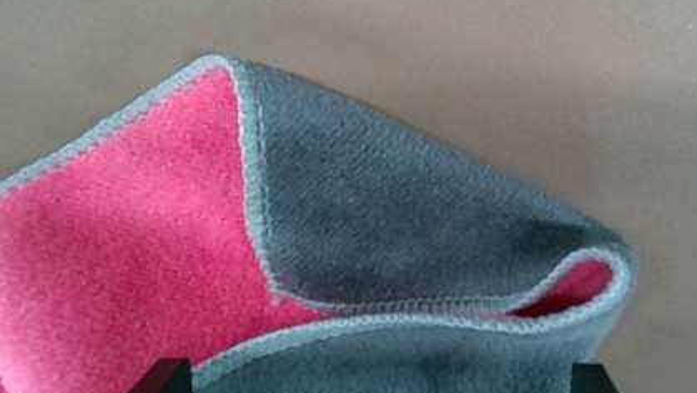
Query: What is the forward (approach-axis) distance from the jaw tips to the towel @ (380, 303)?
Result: 1.5cm
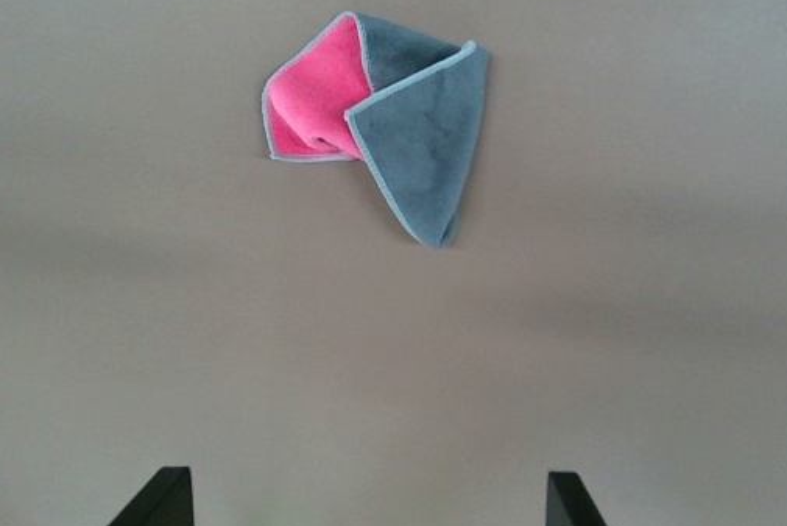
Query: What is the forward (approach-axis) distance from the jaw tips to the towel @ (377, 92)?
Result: 33.4cm
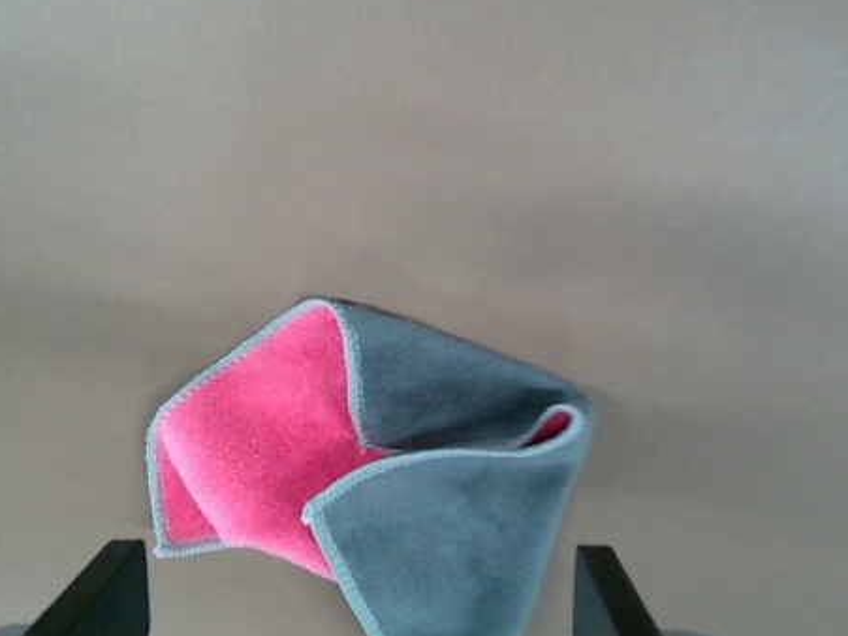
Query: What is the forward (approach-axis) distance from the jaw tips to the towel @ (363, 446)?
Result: 14.5cm
